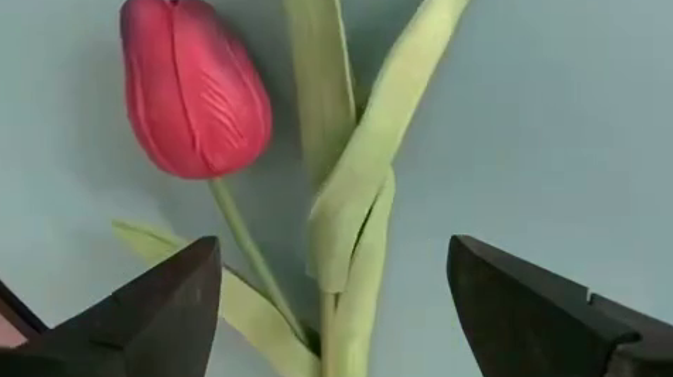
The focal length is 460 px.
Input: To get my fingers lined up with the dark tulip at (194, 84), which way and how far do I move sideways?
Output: Left: 1.3 inches.
